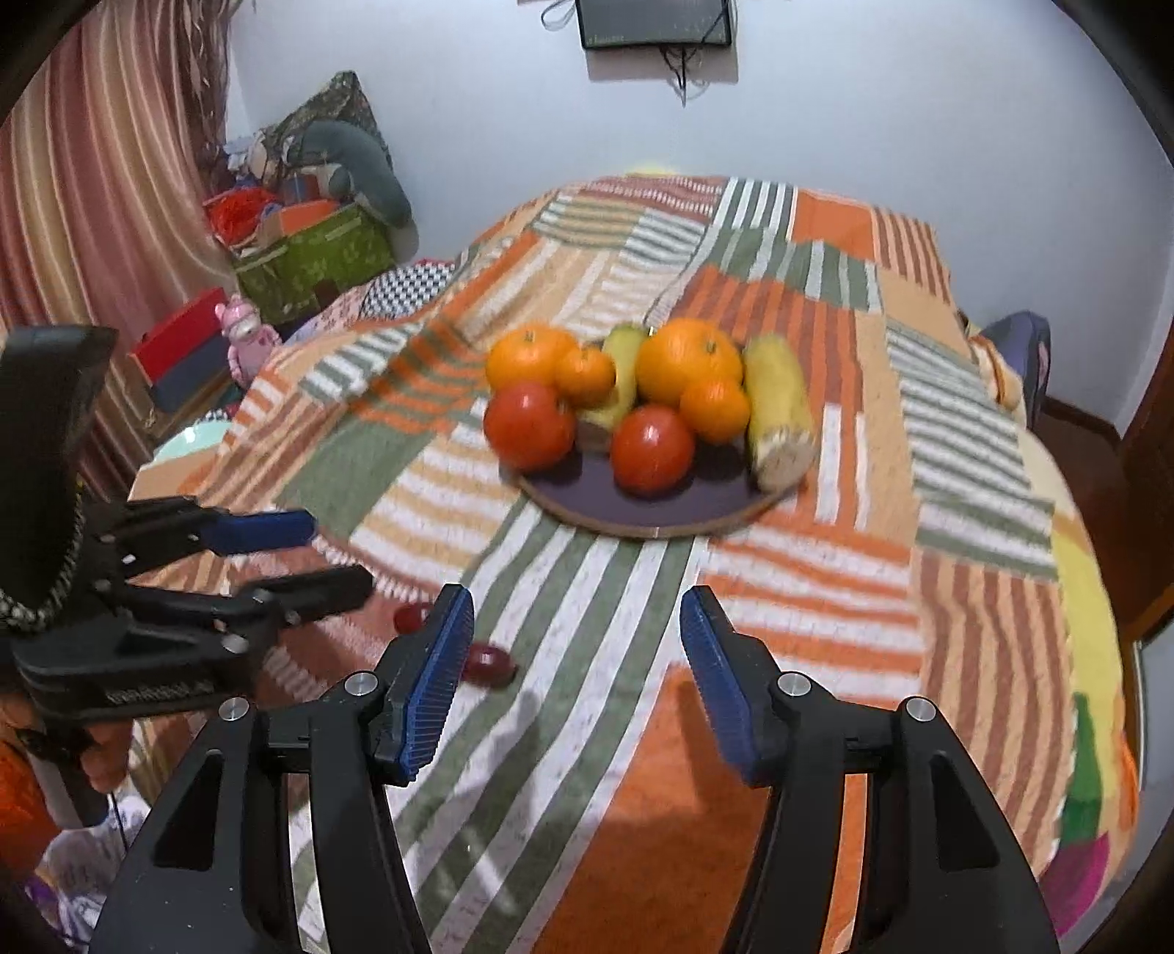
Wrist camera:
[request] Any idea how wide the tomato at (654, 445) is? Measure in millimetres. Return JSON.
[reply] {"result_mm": 42}
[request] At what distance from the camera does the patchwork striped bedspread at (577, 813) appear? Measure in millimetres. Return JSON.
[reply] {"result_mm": 127}
